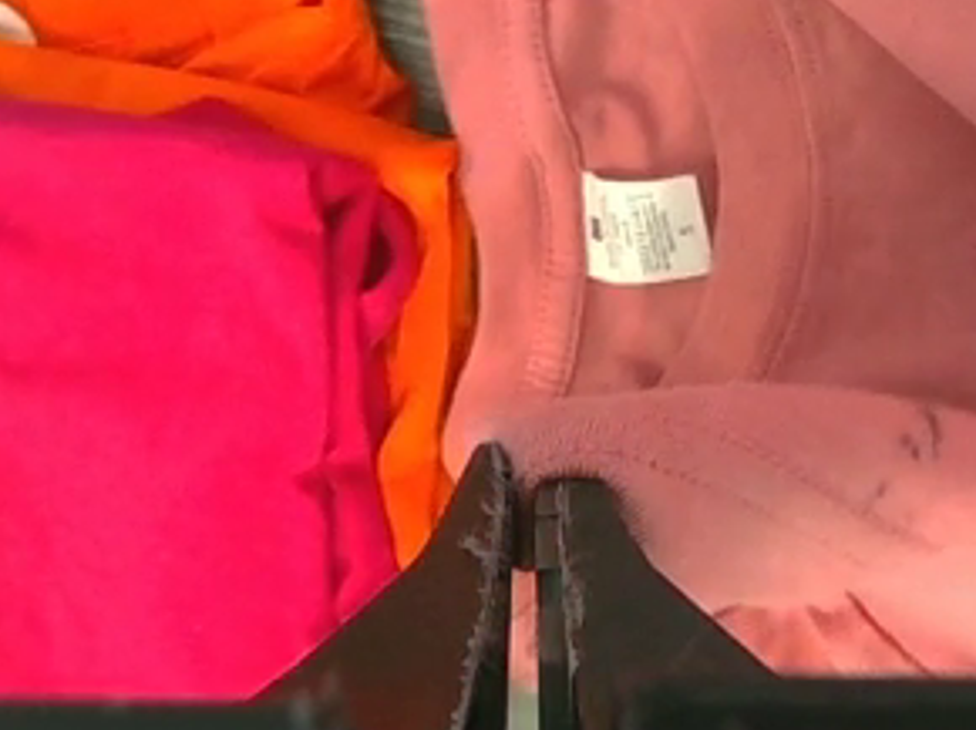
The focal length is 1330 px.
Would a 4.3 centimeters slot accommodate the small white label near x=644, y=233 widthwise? yes
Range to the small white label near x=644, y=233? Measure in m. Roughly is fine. It's 0.30 meters away.
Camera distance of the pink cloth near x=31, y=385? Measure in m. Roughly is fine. About 0.34 meters.
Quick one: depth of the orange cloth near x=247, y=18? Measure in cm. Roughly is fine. It's 32 centimeters away.
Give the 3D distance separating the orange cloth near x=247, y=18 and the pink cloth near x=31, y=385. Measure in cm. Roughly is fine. Just about 11 centimeters.
